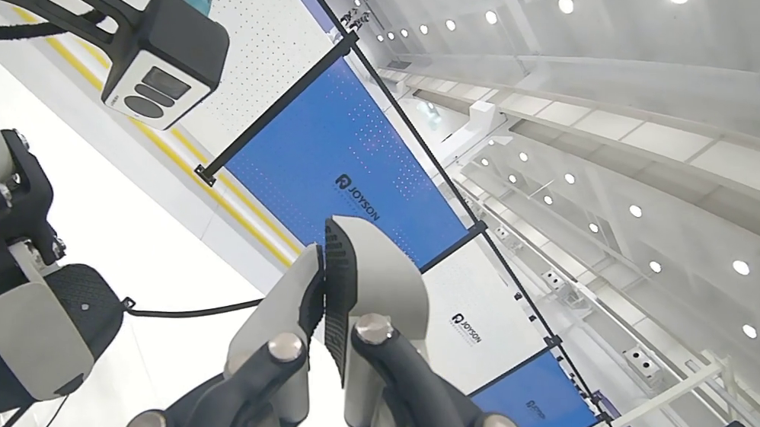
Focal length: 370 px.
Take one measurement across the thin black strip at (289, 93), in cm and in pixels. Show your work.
Real size ≈ 97.0 cm
Edge pixels: (203, 178), (353, 32)
Size in pixels = sqrt((353 - 203)^2 + (178 - 32)^2) = 209 px
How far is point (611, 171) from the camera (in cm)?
424.5
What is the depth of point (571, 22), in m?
4.077
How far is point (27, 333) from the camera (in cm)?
10.9
